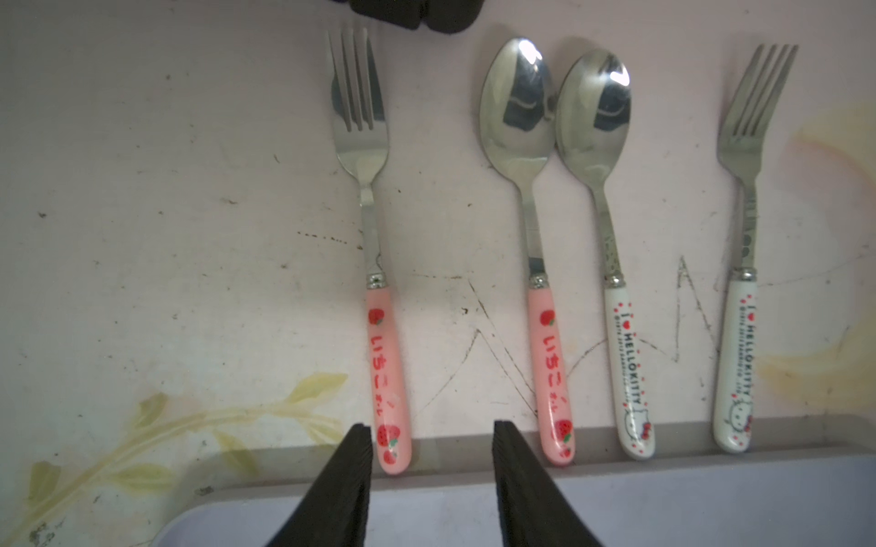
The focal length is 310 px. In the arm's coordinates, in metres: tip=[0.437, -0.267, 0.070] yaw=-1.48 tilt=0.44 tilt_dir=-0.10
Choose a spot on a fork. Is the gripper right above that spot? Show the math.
Fork: at (753, 107)
Where the gripper would land: (424, 374)
Error right in the picture: about 0.158 m
Error up in the picture: about 0.120 m
Picture right, in the arm's axes = (cos(yaw), sin(yaw)) = (cos(-1.48), sin(-1.48)) = (0.091, -0.996)
Picture up, in the arm's axes = (-sin(yaw), cos(yaw)) = (0.996, 0.091)
Move = error right * picture right + error up * picture up = 0.158 * (0.091, -0.996) + 0.120 * (0.996, 0.091) = (0.134, -0.146) m
Target = tip + move = (0.437, -0.267) + (0.134, -0.146) = (0.571, -0.413) m
Length of the move = sqrt(0.134^2 + (-0.146)^2) = 0.198 m
Lined up (within 0.02 m)? 0.198 >= 0.02, so no
